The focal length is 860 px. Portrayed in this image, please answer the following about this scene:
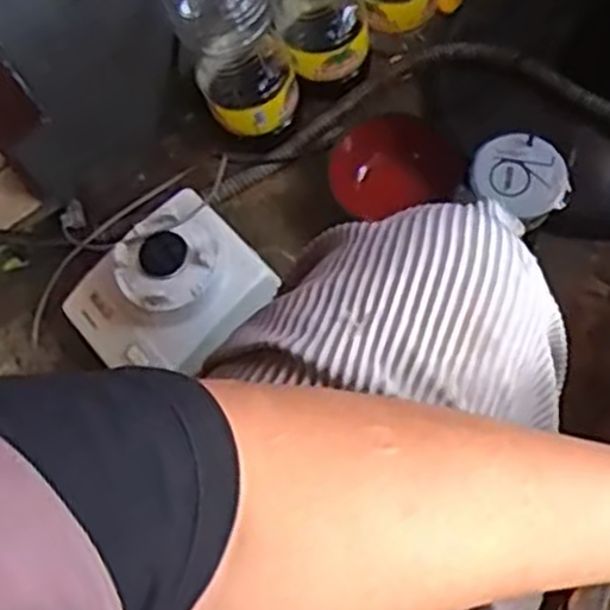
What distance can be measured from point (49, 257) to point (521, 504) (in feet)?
2.37

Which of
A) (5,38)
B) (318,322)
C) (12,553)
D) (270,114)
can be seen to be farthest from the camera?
(270,114)

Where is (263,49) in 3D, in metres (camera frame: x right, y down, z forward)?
(-0.044, -0.266, 0.876)

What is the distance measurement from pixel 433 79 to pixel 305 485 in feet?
2.36

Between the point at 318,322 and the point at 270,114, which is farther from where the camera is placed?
the point at 270,114

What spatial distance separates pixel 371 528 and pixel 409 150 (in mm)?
648

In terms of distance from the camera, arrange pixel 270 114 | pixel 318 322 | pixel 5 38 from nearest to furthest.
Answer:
pixel 318 322, pixel 5 38, pixel 270 114

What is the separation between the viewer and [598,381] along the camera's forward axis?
0.86 m

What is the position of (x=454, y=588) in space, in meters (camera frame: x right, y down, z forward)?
(0.058, 0.105, 0.341)

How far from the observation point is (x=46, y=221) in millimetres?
937

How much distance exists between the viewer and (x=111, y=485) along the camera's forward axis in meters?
0.28

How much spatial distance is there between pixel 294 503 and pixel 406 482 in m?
0.04

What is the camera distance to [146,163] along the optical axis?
96.9cm

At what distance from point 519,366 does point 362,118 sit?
0.59 meters

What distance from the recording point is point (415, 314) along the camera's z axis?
40.8 cm

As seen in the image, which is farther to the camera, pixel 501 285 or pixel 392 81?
pixel 392 81

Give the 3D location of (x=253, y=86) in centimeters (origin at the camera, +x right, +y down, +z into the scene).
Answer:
(-5.3, -22.3, 86.5)

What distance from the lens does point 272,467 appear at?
318 millimetres

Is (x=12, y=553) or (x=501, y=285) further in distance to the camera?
(x=501, y=285)

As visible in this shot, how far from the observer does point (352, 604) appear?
33.0cm

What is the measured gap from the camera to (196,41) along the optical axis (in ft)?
2.77

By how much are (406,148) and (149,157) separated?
0.946 feet

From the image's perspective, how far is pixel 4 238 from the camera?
936 mm
